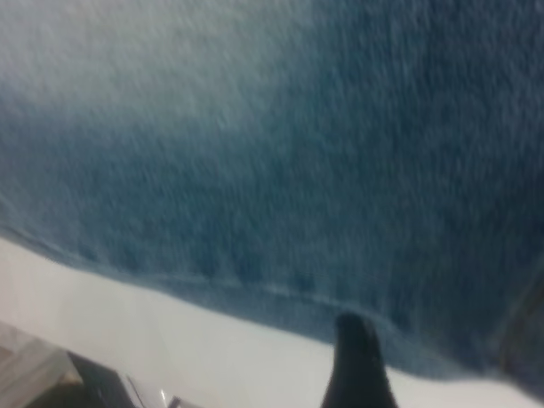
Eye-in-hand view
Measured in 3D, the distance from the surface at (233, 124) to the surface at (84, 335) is 6.2 in.
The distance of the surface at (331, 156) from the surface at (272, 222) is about 1.1 in.
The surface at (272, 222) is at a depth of 5.5 in.
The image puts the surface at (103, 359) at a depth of 9.7 in.
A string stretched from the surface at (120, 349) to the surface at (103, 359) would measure 0.8 in.
